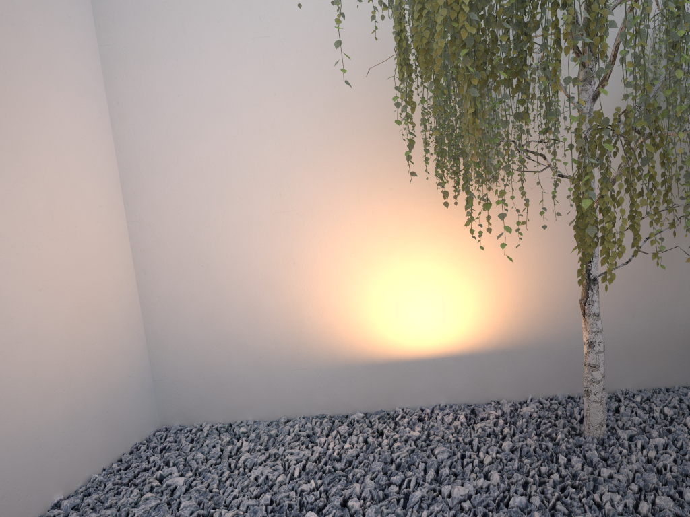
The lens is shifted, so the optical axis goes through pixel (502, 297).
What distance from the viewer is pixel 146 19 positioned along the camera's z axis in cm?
283

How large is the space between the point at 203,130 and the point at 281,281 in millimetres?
870

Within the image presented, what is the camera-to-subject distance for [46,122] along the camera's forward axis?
2470mm

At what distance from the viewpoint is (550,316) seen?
3.20m

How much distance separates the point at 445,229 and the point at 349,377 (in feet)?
3.25

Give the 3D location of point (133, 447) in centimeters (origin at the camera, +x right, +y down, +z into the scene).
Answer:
(-190, 78, 293)

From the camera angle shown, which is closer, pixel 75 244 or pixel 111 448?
pixel 75 244

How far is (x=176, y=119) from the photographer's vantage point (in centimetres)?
292

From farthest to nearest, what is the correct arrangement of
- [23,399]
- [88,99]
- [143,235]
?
[143,235] → [88,99] → [23,399]

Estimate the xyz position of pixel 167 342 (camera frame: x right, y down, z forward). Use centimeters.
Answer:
(-185, 25, 311)

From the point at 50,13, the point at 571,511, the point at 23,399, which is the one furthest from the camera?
the point at 50,13

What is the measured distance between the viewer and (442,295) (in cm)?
315

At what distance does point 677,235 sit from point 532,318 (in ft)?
3.03

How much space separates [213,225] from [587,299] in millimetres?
2020

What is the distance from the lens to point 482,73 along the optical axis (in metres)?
1.60

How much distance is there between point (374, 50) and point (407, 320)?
1430 millimetres

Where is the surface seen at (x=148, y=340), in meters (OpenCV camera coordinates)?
(-1.95, 0.24, 3.11)

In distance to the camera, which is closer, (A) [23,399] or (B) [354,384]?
(A) [23,399]

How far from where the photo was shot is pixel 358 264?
309cm

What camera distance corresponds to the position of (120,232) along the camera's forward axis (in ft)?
9.65

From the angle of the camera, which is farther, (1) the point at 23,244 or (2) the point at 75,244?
(2) the point at 75,244

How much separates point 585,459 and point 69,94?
2919mm

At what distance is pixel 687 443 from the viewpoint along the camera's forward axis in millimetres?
2565
